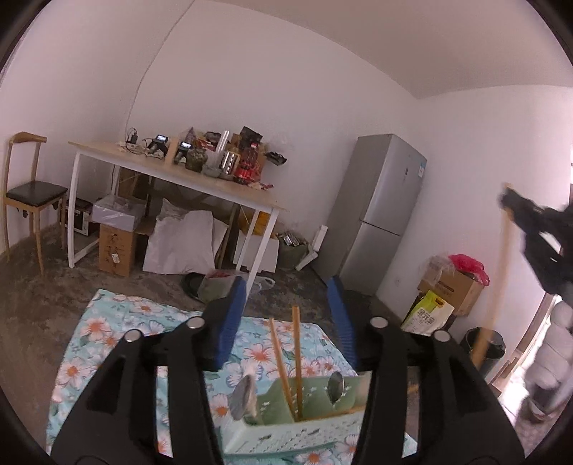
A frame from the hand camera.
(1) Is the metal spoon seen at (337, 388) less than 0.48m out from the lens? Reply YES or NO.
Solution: YES
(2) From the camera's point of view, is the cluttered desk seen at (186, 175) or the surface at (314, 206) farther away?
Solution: surface at (314, 206)
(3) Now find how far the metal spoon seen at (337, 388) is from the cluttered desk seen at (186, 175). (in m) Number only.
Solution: 0.96
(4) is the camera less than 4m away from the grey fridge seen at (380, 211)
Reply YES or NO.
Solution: YES
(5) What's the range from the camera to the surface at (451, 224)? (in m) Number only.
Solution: 1.65
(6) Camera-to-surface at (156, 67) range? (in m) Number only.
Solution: 1.59
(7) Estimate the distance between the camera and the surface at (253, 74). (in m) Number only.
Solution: 1.89
